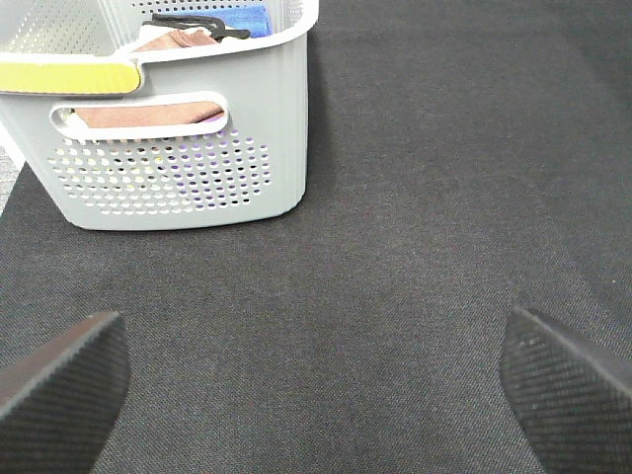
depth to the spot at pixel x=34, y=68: 294 millimetres
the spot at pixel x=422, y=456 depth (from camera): 318 millimetres
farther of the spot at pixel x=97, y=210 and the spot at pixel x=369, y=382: the spot at pixel x=97, y=210
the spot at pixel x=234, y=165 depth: 381 millimetres
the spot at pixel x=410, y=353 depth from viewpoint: 363 millimetres
